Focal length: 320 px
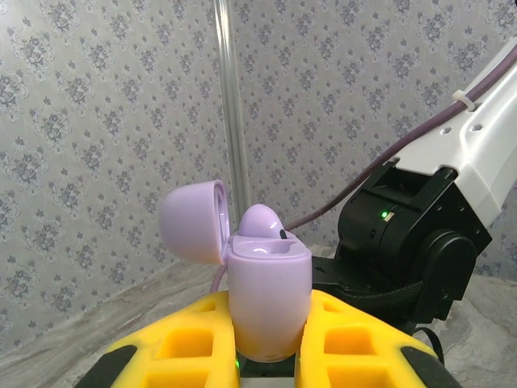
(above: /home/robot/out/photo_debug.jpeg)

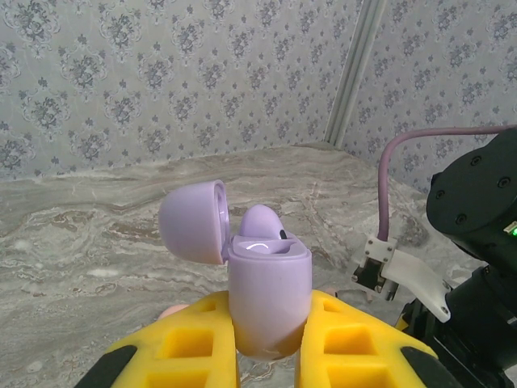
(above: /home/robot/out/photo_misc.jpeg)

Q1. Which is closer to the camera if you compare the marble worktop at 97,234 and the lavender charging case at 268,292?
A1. the lavender charging case

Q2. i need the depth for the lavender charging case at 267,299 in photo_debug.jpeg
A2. around 6.8 centimeters

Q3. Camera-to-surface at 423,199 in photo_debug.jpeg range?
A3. around 18.8 centimeters

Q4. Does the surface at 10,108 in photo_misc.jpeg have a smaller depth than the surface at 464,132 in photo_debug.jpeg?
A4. nope

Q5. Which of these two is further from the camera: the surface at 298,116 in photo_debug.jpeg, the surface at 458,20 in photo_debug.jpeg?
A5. the surface at 298,116 in photo_debug.jpeg

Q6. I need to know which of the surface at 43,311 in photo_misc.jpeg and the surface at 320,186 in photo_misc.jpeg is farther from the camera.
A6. the surface at 320,186 in photo_misc.jpeg

